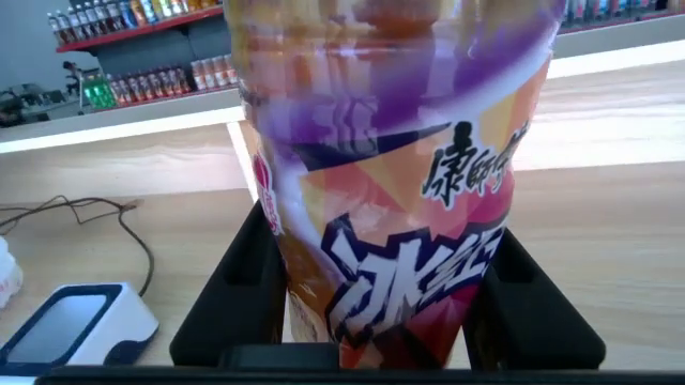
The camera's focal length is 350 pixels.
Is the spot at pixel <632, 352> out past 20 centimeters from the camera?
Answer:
Yes.
